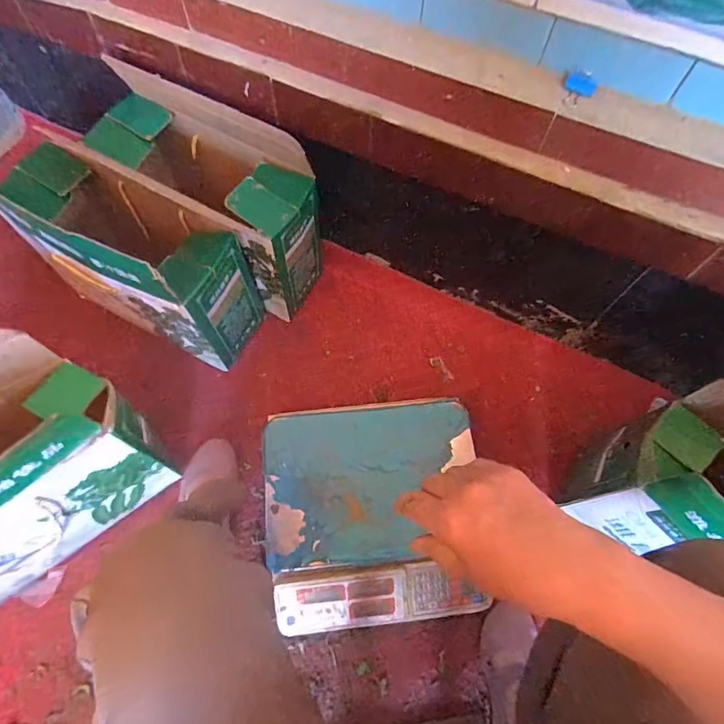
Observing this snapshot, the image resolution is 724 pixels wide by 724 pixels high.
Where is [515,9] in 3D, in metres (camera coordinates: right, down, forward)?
(0.162, -0.372, 0.489)

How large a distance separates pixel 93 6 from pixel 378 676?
1.042 meters

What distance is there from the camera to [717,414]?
0.574 meters

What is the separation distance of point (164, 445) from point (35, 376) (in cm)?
30.1

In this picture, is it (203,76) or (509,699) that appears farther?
(203,76)

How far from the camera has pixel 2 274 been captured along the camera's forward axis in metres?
0.934

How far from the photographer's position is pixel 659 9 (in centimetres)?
43.3

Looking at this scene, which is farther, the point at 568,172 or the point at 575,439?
the point at 575,439

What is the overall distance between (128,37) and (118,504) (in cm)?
67.0

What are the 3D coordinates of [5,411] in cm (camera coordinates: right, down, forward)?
(-44.4, 6.1, 57.8)

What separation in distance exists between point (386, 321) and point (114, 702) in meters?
0.703

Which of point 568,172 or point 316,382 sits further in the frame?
point 316,382

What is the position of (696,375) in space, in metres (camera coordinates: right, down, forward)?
(0.504, 0.020, 0.698)

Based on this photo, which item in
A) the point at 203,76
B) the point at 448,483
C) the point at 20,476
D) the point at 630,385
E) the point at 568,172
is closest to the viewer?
the point at 448,483

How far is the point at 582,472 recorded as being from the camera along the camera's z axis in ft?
2.594

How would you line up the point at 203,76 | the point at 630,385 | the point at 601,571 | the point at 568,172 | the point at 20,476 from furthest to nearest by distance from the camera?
the point at 630,385 > the point at 203,76 > the point at 568,172 > the point at 20,476 > the point at 601,571

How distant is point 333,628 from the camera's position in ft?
2.234

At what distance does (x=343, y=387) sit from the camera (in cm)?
86.9

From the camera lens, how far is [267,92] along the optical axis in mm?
630

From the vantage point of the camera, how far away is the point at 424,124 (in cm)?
58.4

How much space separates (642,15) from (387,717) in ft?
2.947

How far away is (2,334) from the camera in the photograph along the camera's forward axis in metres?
0.509

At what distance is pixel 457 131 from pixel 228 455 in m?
0.593
